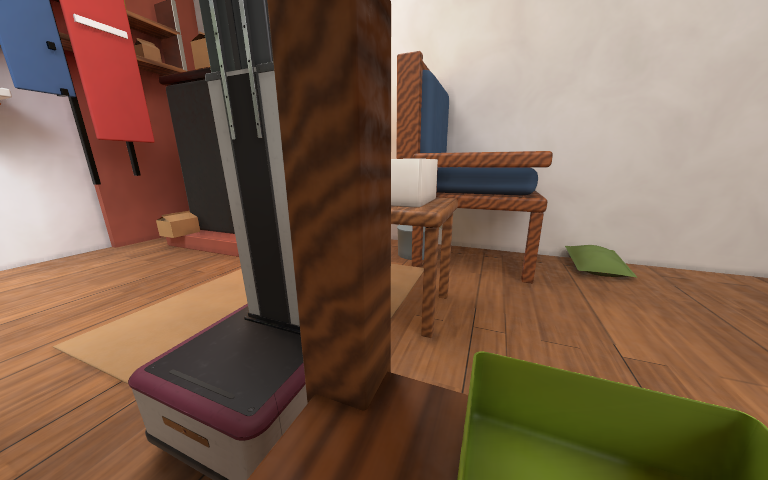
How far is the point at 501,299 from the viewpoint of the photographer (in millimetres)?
1421

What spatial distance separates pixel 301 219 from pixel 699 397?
1269mm

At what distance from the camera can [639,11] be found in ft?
5.214

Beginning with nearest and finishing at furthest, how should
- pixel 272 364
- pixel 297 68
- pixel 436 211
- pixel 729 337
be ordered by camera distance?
1. pixel 297 68
2. pixel 272 364
3. pixel 436 211
4. pixel 729 337

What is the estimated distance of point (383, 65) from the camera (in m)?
0.282

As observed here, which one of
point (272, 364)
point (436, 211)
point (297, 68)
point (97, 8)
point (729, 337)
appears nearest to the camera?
point (297, 68)

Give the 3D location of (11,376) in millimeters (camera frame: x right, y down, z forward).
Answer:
(-1253, 459, 919)

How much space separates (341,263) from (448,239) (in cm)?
111.5

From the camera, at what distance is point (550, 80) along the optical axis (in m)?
1.822

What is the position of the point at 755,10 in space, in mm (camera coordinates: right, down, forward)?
(1945, -1202, 1432)

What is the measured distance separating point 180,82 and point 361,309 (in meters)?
2.651

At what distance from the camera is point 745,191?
63.46 inches

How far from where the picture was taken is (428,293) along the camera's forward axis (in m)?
1.059

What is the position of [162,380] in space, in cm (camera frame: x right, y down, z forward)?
(-47.3, 30.0, 58.4)

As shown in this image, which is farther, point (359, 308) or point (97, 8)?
point (97, 8)

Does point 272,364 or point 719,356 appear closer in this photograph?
point 272,364

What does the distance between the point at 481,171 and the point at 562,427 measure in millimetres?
1494

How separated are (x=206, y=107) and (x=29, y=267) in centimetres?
164.4

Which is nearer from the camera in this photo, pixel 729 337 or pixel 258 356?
pixel 258 356

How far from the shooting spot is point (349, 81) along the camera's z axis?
0.776ft

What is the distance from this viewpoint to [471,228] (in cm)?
225.8

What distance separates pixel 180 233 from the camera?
222.4 centimetres

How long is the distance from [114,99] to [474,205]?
257.5 centimetres
